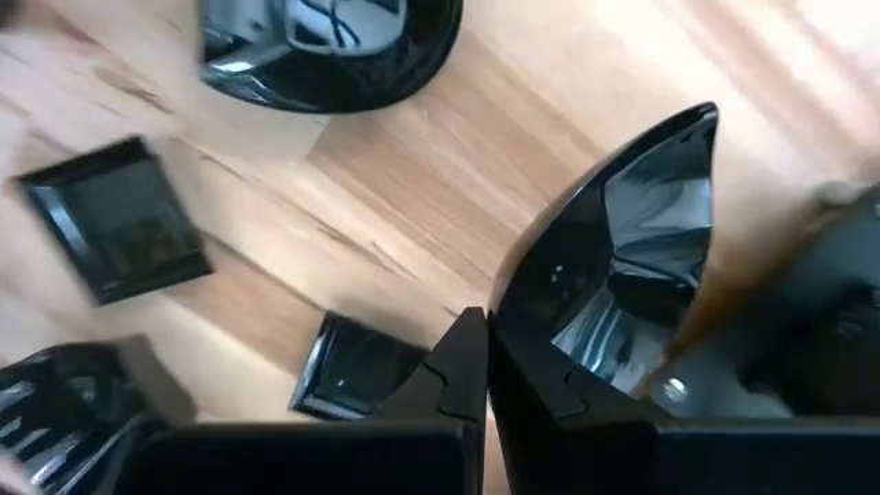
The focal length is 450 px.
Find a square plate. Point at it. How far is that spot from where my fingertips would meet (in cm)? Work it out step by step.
Where the fingertips would meet: pixel (491, 324), depth: about 10.9 cm
Square plate: pixel (102, 198), depth: about 19.2 cm
Forward = object depth - fingertip depth = 19.2 - 10.9 = 8.3 cm
Right of the fingertips: about -16.1 cm
Down from the fingertips: about -4.0 cm
Straight-line distance = sqrt(forward^2 + right^2 + down^2) = sqrt(8.3^2 + (-16.1)^2 + (-4.0)^2) = 18.5 cm
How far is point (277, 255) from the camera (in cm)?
20.7
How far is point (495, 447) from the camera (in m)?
0.24
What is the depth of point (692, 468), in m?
0.04
